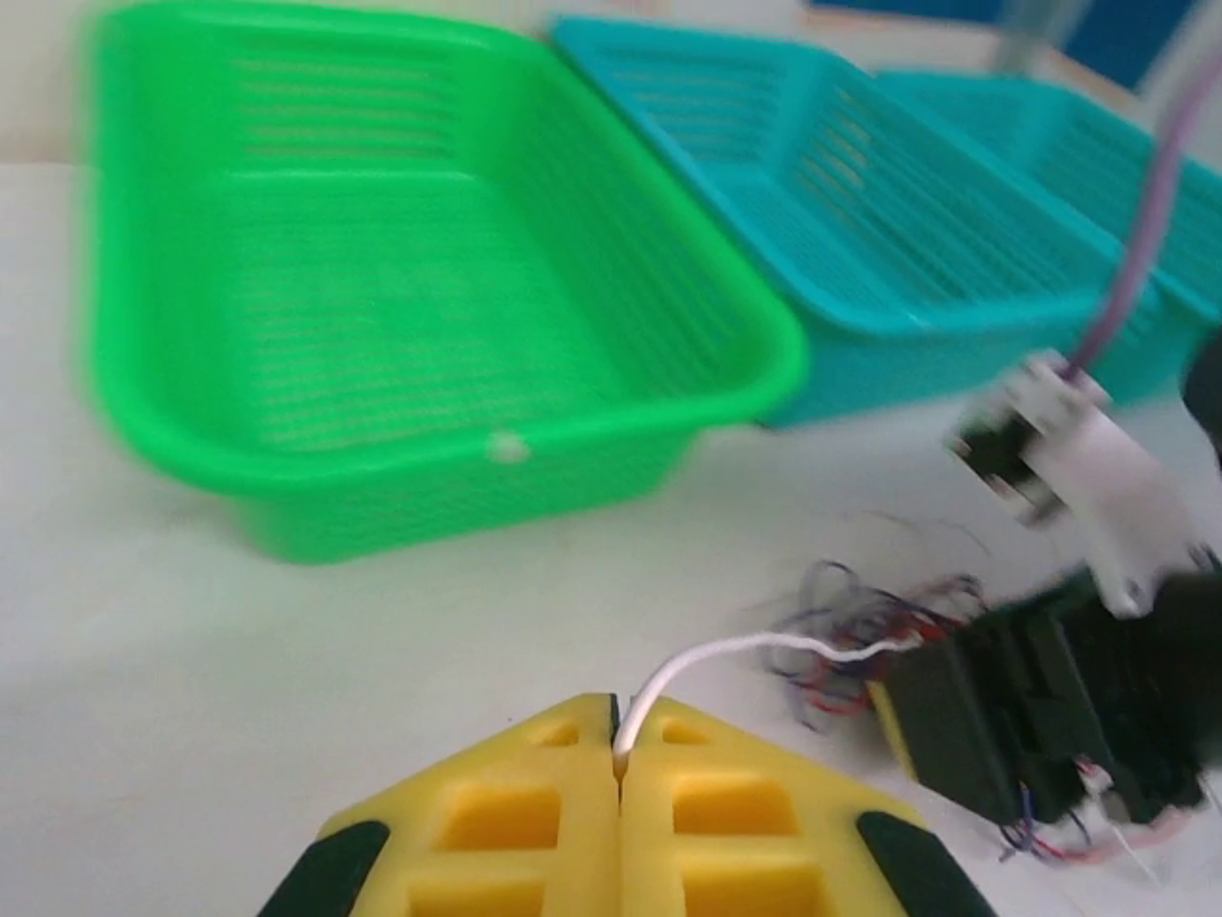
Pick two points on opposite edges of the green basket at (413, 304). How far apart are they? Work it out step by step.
Physical size ≈ 25.8 cm
Opposite edges: (98, 280), (766, 285)
Size in pixels = sqrt((766 - 98)^2 + (285 - 280)^2) = 668 px
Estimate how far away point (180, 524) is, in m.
0.301
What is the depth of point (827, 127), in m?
0.602
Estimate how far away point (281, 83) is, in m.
0.450
